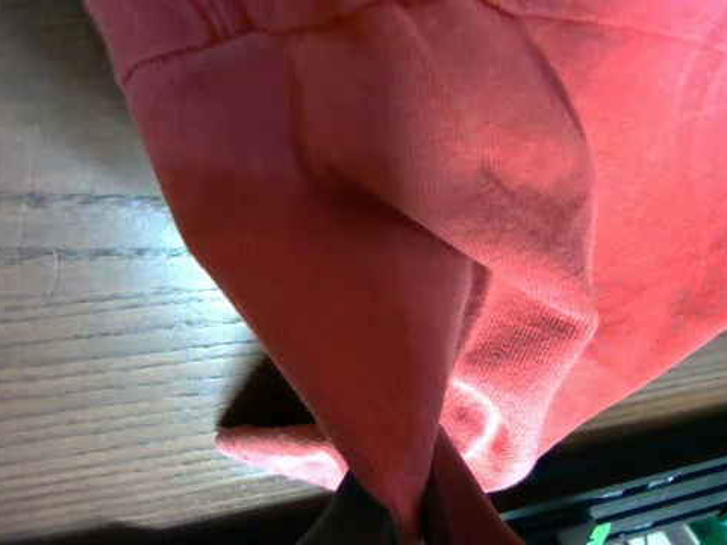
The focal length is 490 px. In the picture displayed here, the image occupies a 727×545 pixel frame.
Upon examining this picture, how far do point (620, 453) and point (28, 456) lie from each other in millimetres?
214

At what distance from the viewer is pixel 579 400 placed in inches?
6.17

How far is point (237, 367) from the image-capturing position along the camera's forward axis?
0.139m

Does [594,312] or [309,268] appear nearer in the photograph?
[309,268]

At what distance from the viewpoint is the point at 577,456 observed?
0.662 feet

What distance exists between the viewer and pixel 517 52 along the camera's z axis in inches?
3.87

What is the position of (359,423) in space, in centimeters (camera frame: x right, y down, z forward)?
(0.0, 2.6, 8.4)

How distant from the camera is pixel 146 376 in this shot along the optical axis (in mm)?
135

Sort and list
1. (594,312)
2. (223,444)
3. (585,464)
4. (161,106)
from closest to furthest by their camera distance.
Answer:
(161,106) < (594,312) < (223,444) < (585,464)

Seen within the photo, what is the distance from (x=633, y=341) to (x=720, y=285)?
0.101ft

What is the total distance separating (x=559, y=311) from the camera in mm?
122

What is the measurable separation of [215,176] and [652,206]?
0.112 metres

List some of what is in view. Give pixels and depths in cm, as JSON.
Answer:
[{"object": "black rail", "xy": [677, 485], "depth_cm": 20.2}, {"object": "red fabric", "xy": [526, 182], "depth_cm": 10.8}]

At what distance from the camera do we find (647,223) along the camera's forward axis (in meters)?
0.131

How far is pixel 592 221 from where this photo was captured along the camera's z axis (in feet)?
0.395

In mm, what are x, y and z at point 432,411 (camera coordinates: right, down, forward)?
(13, 25, 89)

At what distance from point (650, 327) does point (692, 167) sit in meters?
0.050
